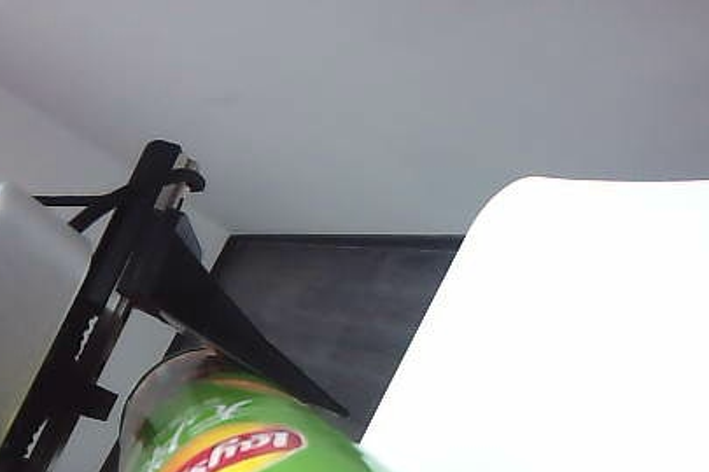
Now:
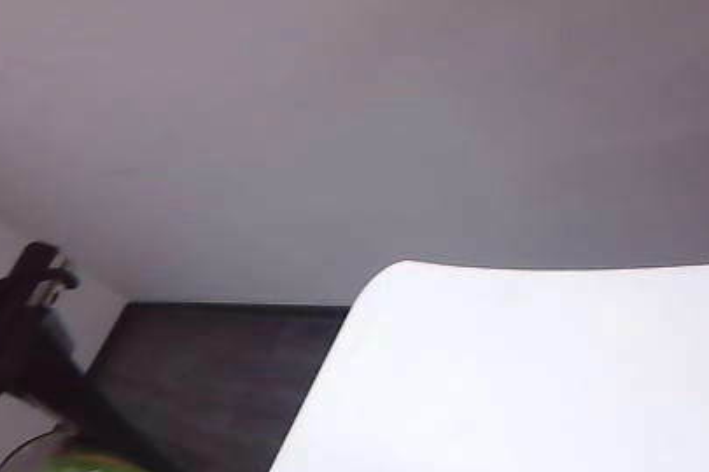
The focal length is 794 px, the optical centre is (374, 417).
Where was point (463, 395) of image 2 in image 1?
[593, 324]
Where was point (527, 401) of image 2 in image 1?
[668, 329]
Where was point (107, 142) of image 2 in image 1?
[209, 70]
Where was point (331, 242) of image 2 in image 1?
[436, 166]
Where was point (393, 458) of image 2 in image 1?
[514, 392]
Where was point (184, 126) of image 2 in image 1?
[286, 49]
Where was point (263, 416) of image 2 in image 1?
[365, 349]
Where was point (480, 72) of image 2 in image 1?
out of view
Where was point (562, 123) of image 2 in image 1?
[698, 20]
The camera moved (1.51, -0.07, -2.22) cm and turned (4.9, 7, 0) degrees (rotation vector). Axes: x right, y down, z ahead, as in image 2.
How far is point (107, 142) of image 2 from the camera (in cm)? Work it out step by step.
Match in image 1: (209, 70)
Lens distortion: small
Without the rotation = (209, 70) rotated by (-4.9, -7, 0) degrees = (112, 138)
Shift in x = 112 - 107 = 5 px, too small to triangulate
Estimated depth ≈ 173.3 cm
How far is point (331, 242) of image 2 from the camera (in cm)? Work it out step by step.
Match in image 1: (436, 166)
Lens distortion: small
Without the rotation = (436, 166) rotated by (-4.9, -7, 0) degrees = (338, 239)
Shift in x = 338 - 331 = 7 px, too small to triangulate
Estimated depth ≈ 172.8 cm
